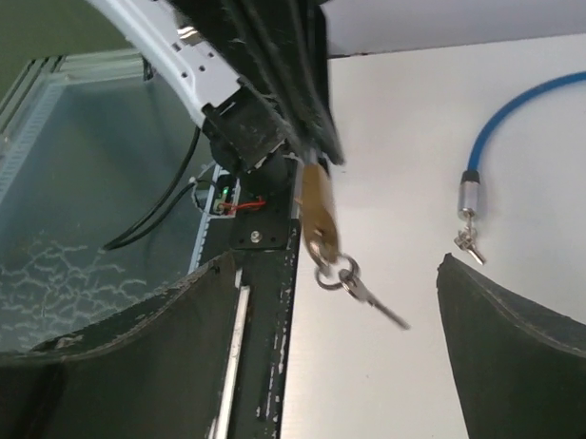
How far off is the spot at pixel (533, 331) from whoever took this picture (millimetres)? Roughly 77 millimetres.
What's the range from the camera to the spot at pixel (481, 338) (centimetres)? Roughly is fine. Roughly 10 centimetres.
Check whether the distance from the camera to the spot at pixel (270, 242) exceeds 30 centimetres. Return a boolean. True
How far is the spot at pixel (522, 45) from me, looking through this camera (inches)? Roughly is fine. Roughly 22 inches.
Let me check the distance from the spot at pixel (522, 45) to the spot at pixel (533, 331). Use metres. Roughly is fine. Roughly 0.64 metres.
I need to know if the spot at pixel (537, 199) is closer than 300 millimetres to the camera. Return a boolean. False
